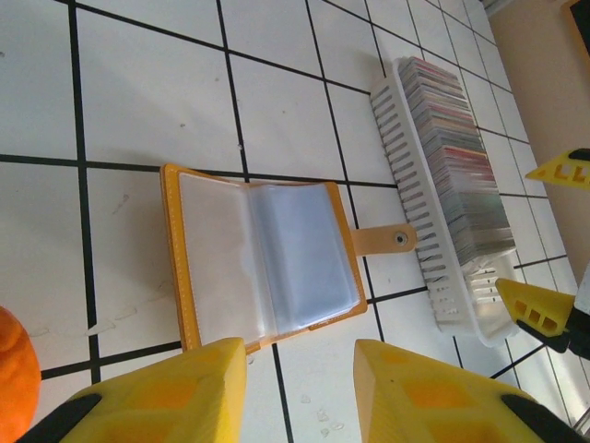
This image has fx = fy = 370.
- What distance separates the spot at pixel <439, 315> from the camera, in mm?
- 327 mm
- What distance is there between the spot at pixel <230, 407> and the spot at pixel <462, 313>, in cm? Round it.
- 28 cm
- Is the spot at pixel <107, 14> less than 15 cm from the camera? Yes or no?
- no
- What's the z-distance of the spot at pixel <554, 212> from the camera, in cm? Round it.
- 64 cm
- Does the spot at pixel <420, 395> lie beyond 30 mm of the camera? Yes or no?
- yes
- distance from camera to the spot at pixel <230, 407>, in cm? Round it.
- 7 cm
